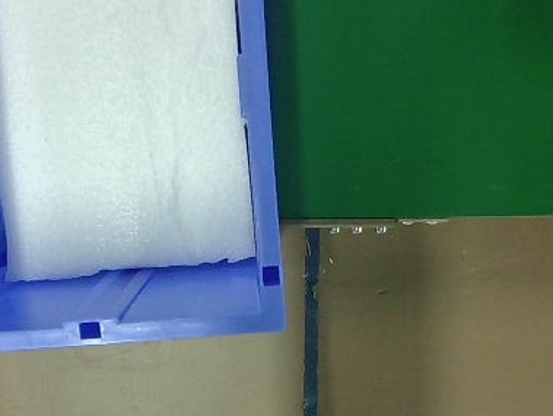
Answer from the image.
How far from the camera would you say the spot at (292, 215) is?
roughly 40.1 cm

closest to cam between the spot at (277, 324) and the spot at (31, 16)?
the spot at (277, 324)

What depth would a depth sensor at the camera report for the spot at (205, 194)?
roughly 43.5 cm

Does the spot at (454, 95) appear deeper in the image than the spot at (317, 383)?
no

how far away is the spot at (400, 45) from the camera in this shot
roughly 39.6 cm

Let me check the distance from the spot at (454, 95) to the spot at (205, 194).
roughly 16.3 cm

